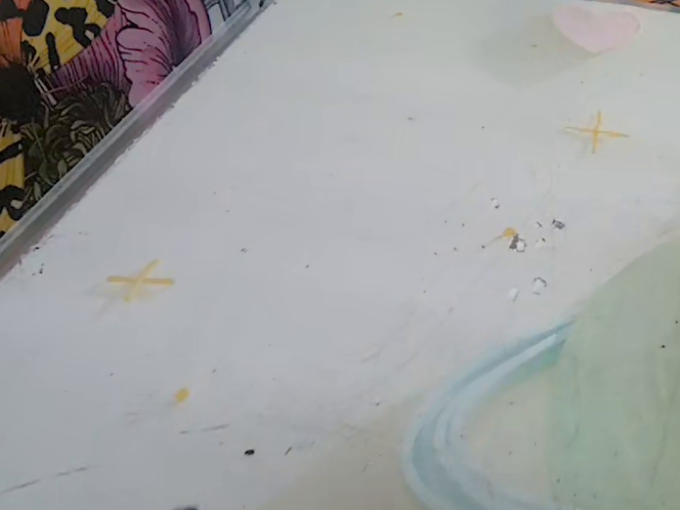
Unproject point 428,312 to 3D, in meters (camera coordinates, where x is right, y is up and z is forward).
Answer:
(0.033, -0.019, 0.260)

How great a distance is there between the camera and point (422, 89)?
0.35m

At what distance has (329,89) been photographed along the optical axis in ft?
1.19

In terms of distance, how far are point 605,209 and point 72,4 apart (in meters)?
0.28

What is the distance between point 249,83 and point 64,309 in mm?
137

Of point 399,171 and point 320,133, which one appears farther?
point 320,133

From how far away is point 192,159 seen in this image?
33.9cm

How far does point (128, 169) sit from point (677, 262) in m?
0.24

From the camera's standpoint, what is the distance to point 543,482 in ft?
0.69

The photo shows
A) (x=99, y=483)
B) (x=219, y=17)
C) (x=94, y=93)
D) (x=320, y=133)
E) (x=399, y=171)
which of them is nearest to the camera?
(x=99, y=483)

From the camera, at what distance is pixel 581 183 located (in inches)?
11.40

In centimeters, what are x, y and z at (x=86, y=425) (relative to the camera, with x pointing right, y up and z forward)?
(-7.2, -4.7, 25.7)

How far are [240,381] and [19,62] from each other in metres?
0.21

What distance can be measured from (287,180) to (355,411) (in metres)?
0.12

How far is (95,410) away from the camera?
0.26m

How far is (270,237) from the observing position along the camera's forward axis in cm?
29.9

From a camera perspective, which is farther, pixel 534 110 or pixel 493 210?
pixel 534 110

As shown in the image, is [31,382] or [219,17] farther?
[219,17]

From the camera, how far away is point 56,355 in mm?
277

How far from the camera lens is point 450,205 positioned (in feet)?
0.96

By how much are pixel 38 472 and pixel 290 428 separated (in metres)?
0.07

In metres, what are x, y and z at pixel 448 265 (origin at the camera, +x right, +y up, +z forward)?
(0.043, -0.004, 0.273)

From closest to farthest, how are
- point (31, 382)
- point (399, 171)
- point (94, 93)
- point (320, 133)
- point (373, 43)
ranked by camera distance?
point (31, 382) < point (399, 171) < point (320, 133) < point (373, 43) < point (94, 93)
